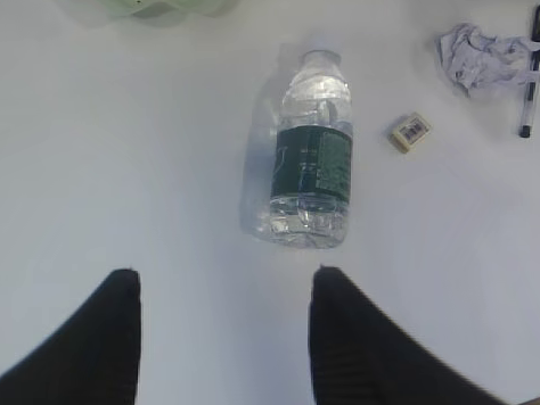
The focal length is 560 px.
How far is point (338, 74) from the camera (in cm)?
45.4
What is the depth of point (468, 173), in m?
0.482
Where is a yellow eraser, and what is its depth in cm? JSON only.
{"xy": [414, 129], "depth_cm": 47.9}
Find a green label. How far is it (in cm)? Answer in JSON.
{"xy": [312, 154], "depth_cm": 41.3}
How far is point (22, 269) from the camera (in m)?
0.425
